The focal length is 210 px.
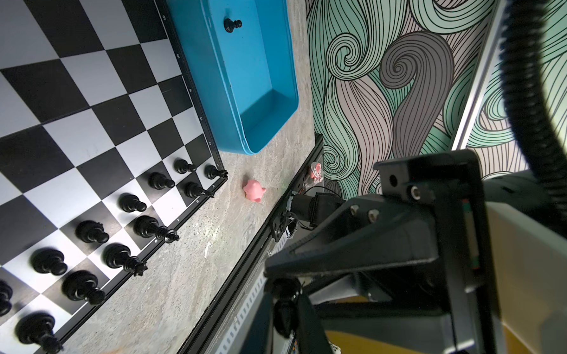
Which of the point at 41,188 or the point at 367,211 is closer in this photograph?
the point at 367,211

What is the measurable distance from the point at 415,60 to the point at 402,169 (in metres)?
0.59

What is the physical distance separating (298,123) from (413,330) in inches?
20.83

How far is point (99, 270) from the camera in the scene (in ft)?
0.61

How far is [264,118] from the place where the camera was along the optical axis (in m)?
0.41

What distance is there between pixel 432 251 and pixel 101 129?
0.24 metres

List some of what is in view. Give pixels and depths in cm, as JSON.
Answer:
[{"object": "single black pawn", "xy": [231, 25], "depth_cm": 30.1}]

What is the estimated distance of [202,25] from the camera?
21.6 cm

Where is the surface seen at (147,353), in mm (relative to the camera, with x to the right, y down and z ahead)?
(-164, 200, 255)

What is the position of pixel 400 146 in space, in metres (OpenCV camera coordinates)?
(0.378, -0.093, 0.690)

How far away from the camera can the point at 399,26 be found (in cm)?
53.9

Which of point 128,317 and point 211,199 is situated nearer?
point 128,317

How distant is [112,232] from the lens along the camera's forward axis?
0.634ft

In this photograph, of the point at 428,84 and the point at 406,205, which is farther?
the point at 428,84

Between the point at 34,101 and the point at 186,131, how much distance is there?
0.391ft

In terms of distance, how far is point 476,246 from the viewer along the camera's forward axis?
92 mm

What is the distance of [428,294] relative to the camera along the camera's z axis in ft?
0.33

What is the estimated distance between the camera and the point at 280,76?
40.8 cm
